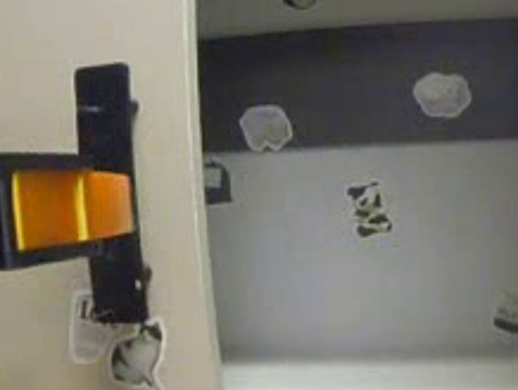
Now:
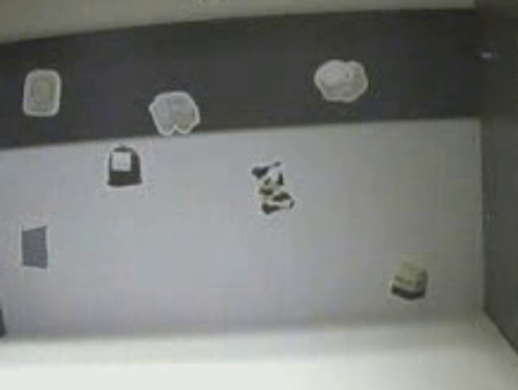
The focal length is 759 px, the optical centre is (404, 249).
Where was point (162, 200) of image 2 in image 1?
[253, 220]
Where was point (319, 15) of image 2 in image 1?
[418, 25]
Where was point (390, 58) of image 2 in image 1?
[496, 71]
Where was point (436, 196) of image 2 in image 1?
out of view
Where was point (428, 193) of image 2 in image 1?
out of view
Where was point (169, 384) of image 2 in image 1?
out of view
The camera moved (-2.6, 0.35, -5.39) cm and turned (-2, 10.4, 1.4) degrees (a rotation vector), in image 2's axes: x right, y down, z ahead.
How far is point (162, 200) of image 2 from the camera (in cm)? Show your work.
In image 1: (253, 220)
Lens distortion: too large to triangulate
Depth by eye ≈ 68.7 cm
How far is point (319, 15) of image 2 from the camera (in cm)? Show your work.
In image 1: (418, 25)
Lens distortion: too large to triangulate
Depth by eye ≈ 66.5 cm
